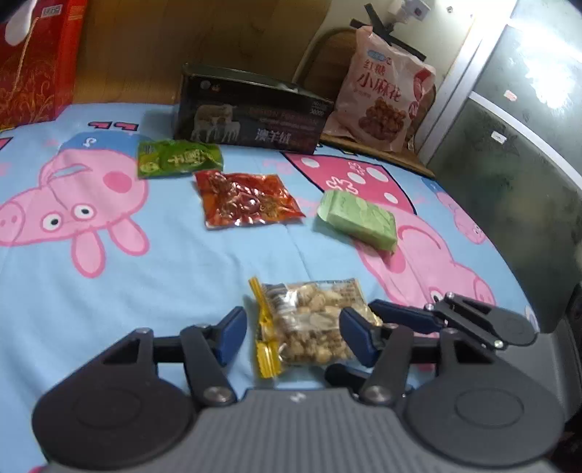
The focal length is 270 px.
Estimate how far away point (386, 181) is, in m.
0.405
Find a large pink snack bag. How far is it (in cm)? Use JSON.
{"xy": [382, 102], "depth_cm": 43.8}
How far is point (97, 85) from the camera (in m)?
0.304
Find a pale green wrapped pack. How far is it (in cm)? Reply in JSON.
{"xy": [358, 218], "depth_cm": 25.1}
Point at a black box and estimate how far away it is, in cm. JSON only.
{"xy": [250, 116], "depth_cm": 29.7}
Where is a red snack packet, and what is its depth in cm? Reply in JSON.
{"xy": [247, 198], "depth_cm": 22.6}
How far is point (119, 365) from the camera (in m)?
0.062
